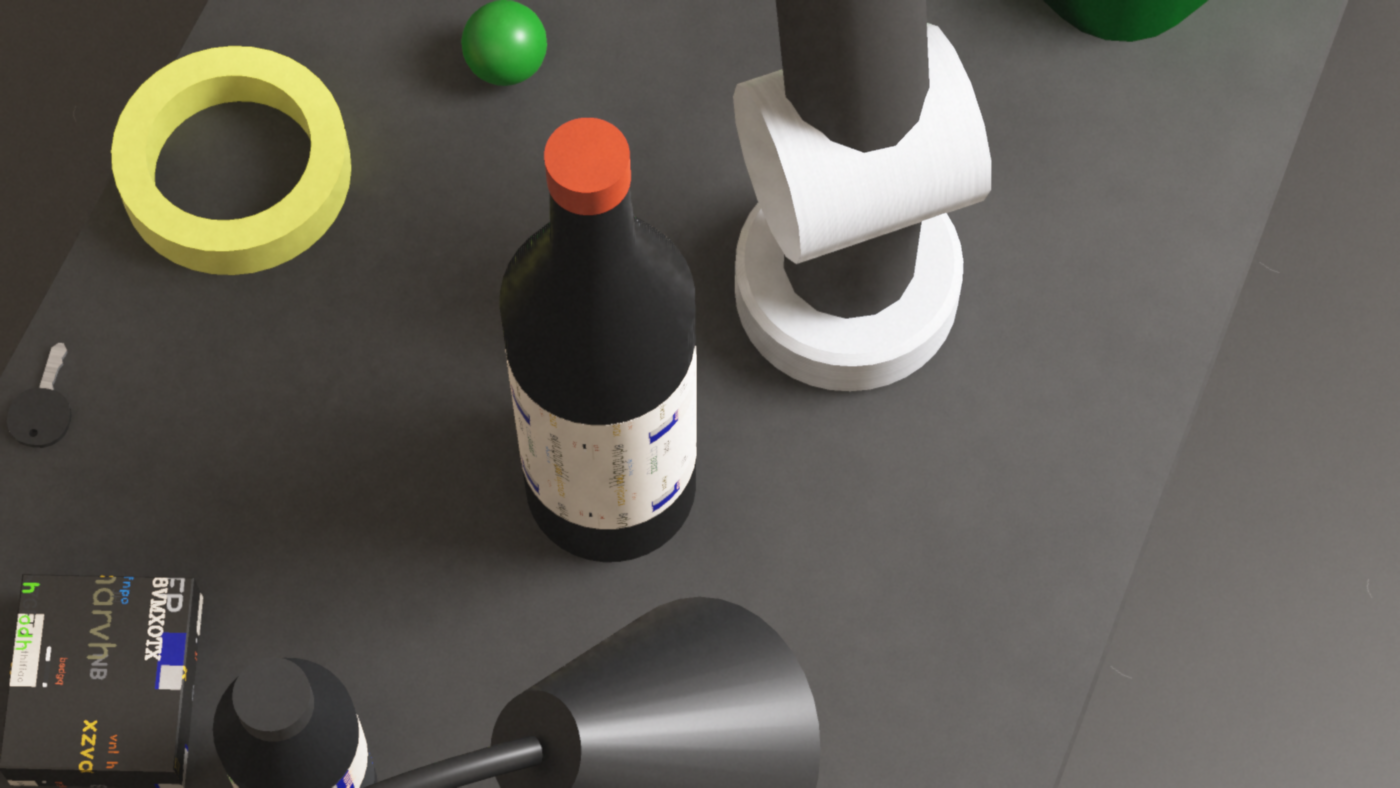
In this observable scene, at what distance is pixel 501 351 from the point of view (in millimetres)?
1349

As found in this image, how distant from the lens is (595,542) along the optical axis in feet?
4.222

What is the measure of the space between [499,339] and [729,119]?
0.155 metres

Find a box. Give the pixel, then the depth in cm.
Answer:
(101, 681), 125.7 cm

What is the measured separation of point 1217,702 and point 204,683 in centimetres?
85.0

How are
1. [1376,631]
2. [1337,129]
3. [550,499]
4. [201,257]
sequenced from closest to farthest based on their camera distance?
1. [550,499]
2. [201,257]
3. [1376,631]
4. [1337,129]

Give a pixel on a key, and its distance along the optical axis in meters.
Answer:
(41, 408), 1.334 meters

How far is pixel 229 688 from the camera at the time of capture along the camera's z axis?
1.187 meters

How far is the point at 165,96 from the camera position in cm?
137.6

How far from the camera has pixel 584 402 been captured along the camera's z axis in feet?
3.777

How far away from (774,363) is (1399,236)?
86.3cm

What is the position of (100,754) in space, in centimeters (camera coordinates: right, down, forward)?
(-25.1, 15.1, 124.4)

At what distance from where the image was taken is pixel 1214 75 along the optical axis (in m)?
1.408

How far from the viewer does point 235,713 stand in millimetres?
1166

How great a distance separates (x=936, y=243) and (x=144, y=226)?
0.359m

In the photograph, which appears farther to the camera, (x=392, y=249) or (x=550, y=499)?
(x=392, y=249)

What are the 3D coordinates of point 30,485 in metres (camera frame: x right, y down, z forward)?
(-0.297, 0.041, 1.323)

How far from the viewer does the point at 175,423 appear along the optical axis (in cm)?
133.5

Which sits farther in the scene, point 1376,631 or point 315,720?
point 1376,631
